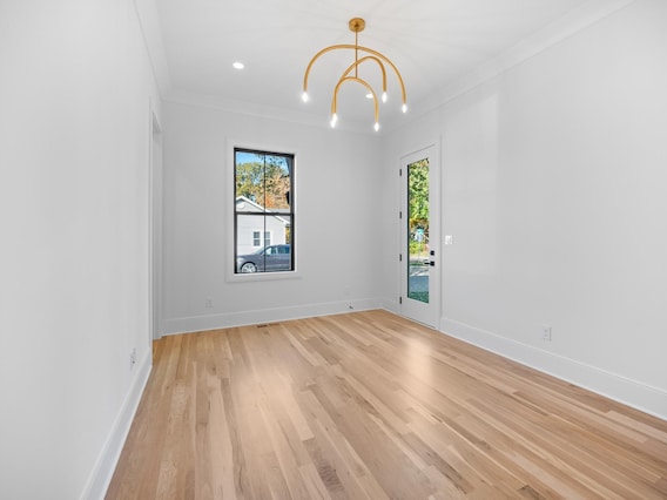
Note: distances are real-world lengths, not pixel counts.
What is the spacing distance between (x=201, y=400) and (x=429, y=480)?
171cm

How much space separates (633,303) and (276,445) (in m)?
2.71

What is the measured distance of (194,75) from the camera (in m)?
3.70

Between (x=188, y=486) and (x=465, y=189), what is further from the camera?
(x=465, y=189)

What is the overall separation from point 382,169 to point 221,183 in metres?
2.62

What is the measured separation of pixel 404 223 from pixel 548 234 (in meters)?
2.21

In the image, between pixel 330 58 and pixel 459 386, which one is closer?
pixel 459 386

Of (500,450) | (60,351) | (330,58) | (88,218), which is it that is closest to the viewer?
(60,351)

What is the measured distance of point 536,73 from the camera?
290 cm

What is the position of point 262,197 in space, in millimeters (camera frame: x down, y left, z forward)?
(-770, 1037, 4693)

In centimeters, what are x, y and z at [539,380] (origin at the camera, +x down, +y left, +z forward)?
(113, -179, 265)

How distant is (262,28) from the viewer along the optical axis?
9.36 ft

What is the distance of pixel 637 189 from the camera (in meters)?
2.22

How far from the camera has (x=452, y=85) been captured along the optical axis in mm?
3749

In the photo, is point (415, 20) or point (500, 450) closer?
point (500, 450)

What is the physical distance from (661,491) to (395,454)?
1296mm

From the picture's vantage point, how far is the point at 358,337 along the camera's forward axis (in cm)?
386

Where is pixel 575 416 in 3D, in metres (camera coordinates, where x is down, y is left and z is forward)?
(1.15, -1.69, 2.12)

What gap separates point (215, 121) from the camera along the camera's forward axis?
4.28 meters

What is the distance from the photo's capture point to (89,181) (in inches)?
59.2

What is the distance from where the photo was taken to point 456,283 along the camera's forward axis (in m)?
3.83

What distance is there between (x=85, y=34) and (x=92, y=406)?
66.3 inches

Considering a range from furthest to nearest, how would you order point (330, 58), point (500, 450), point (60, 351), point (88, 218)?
point (330, 58) > point (500, 450) > point (88, 218) > point (60, 351)
